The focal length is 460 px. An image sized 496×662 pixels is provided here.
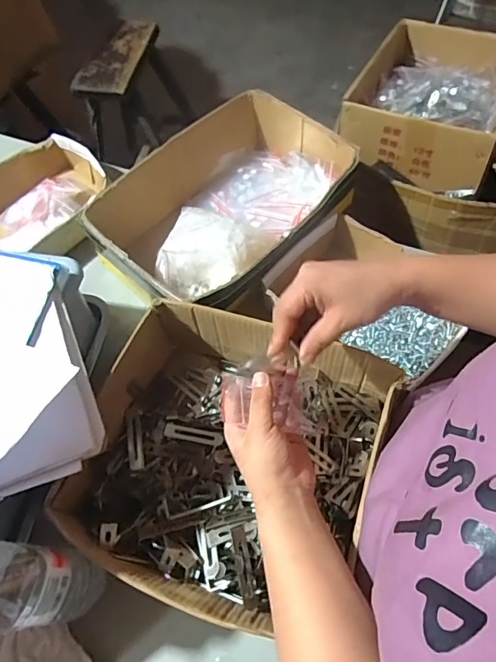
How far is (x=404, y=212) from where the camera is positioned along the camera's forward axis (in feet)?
2.431

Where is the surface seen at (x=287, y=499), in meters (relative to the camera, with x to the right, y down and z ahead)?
(0.034, 0.142, 0.388)

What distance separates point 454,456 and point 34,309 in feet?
1.343

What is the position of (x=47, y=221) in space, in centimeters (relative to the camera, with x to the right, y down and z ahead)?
(-30.4, -16.7, 73.3)

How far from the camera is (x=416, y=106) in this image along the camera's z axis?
753 millimetres

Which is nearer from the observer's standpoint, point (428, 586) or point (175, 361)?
point (428, 586)

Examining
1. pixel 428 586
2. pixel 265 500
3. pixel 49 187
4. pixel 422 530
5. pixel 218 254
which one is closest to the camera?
pixel 428 586

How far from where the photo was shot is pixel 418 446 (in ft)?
1.235

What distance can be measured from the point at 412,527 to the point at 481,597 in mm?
59

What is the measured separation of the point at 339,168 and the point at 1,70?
4.155ft

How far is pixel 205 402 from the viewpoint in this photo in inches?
23.24

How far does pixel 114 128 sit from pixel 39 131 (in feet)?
0.993

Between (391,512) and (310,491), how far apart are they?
0.073 m

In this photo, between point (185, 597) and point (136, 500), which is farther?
point (136, 500)

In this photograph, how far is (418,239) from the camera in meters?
0.766

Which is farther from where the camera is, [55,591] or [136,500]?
[136,500]

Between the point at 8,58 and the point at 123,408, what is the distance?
1370mm

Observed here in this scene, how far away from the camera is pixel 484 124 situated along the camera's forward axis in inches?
29.27

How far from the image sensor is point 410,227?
75.7 centimetres

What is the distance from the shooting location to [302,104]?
2.156 meters

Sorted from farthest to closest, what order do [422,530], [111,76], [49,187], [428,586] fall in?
[111,76], [49,187], [422,530], [428,586]

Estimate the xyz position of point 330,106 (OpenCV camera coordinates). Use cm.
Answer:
(37.1, -99.4, 204.1)

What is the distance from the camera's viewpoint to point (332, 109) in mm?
2028
